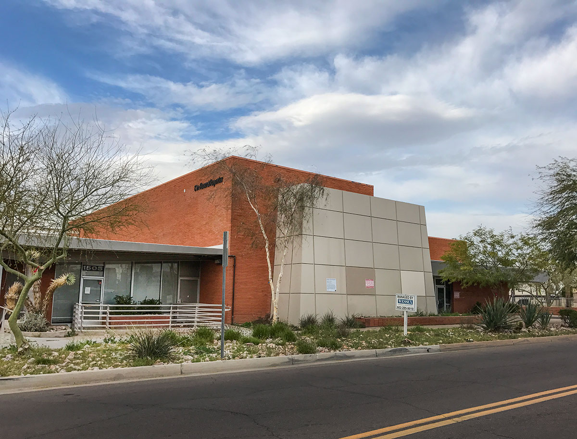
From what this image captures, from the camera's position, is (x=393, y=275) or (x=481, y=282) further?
(x=481, y=282)

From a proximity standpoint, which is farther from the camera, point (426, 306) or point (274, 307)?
point (426, 306)

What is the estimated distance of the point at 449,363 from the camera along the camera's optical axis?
41.7ft

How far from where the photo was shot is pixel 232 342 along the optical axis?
15.1 m

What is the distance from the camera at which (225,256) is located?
12383 millimetres

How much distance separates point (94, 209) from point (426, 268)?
20175mm

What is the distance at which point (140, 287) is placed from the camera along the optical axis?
25.0 m

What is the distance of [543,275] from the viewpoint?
44562 mm

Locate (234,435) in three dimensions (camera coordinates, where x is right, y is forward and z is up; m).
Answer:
(-0.67, 6.18, -2.68)

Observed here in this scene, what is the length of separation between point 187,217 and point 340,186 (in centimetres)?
901

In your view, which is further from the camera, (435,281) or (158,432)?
(435,281)

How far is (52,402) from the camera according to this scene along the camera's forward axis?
8.10m

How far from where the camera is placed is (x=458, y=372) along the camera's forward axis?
36.9ft

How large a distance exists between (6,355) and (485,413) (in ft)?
34.7

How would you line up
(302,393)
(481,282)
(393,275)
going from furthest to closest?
1. (481,282)
2. (393,275)
3. (302,393)

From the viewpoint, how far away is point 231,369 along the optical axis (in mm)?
11648

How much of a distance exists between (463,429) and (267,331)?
10.3m

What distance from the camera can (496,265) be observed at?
3225 cm

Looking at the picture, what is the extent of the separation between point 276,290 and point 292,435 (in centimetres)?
1717

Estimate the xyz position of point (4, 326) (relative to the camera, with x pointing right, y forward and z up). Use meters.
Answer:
(-11.11, 19.48, -4.20)

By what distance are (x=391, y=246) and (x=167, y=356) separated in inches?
717

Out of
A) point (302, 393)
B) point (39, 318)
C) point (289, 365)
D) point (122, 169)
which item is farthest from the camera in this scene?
point (39, 318)

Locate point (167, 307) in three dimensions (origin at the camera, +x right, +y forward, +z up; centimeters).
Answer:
(-611, 2506, -443)
